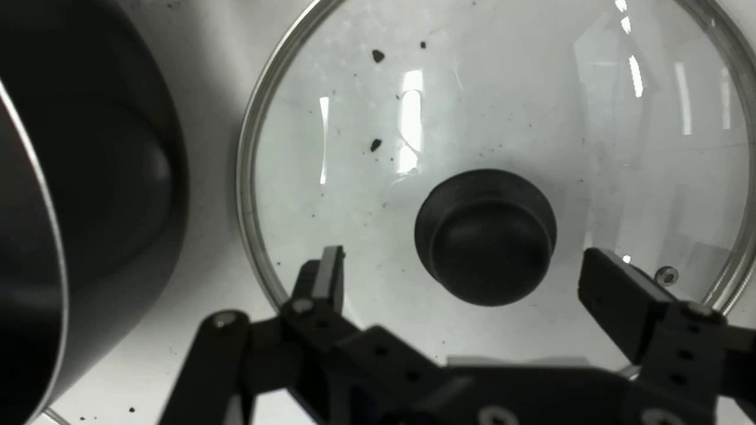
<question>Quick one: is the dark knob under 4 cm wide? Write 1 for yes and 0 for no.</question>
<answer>0</answer>
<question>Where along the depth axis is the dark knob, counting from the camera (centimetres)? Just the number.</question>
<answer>18.3</answer>
